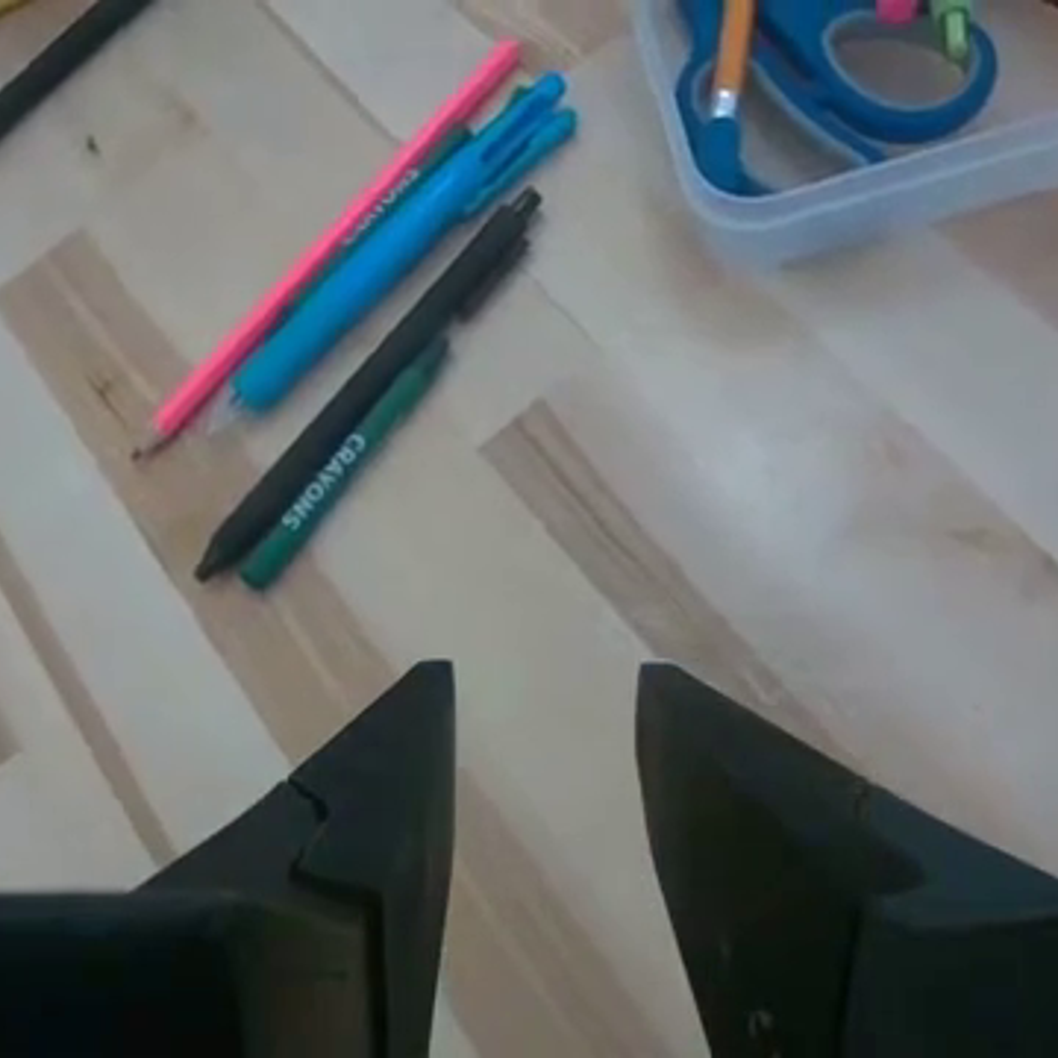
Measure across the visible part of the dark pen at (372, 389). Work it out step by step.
True span ≈ 14.3 cm
Edge pixels: (205, 580), (539, 200)
Span in the image = √((539 − 205)² + (580 − 200)²) = 506 px
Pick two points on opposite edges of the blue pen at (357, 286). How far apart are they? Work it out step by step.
True span ≈ 12.8 cm
Edge pixels: (232, 402), (556, 104)
Span in the image = √((556 − 232)² + (402 − 104)²) = 440 px
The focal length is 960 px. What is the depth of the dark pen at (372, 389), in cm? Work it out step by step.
Distance = focal length × true span ÷ span in the image = 960 × 14.3 ÷ 506 = 27.1 cm
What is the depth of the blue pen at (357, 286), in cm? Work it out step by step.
Distance = focal length × true span ÷ span in the image = 960 × 12.8 ÷ 440 = 27.9 cm
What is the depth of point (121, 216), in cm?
31.0
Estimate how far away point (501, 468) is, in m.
0.258
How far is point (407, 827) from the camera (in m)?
0.068
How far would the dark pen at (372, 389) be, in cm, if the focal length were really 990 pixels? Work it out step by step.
Distance = focal length × true span ÷ span in the image = 990 × 14.3 ÷ 506 = 28.0 cm
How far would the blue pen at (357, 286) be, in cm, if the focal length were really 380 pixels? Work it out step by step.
Distance = focal length × true span ÷ span in the image = 380 × 12.8 ÷ 440 = 11.1 cm
